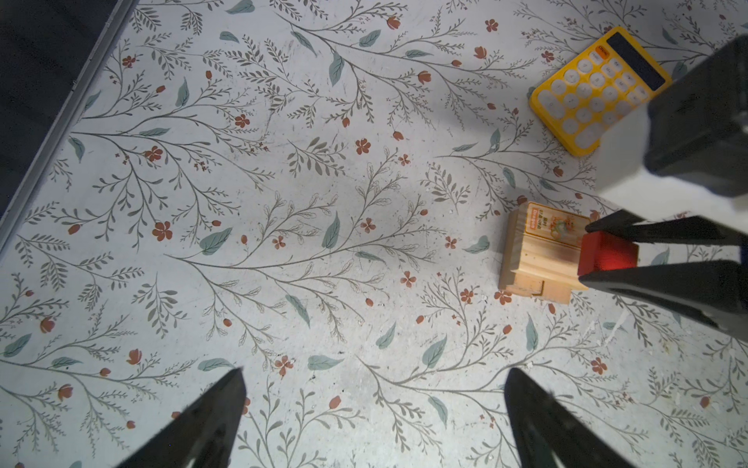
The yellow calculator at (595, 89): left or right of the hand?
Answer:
It's right for the yellow calculator at (595, 89).
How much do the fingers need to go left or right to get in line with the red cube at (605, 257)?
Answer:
Around 16.0 cm to the right.
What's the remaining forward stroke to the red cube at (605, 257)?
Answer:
9.0 cm ahead.
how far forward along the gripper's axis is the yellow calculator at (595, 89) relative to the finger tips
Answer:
Looks like 25.8 cm.
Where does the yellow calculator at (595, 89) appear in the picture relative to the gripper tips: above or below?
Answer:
The yellow calculator at (595, 89) appears above the gripper tips in the picture.
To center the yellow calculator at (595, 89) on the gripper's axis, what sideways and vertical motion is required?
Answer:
You'd move 24.6 cm to the right and 9.2 cm up.
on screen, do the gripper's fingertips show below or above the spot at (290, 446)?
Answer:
In the image, the gripper's fingertips are above the spot at (290, 446).
